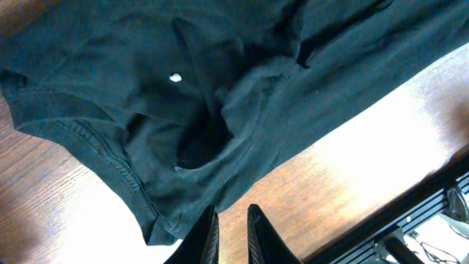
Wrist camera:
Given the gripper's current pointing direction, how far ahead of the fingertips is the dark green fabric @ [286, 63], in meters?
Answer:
Around 0.118 m to go.
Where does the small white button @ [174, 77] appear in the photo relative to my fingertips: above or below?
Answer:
The small white button @ [174, 77] appears above the fingertips in the photo.
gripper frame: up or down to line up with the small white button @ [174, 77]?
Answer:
The gripper should go up.
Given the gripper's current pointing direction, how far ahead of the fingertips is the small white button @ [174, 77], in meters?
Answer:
Around 0.099 m to go.
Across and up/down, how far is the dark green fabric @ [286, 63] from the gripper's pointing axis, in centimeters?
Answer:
Shift 4.0 cm to the right and 3.9 cm up.
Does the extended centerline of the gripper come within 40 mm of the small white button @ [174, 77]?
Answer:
no
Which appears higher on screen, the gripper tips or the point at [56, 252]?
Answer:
The gripper tips are higher in the shot.
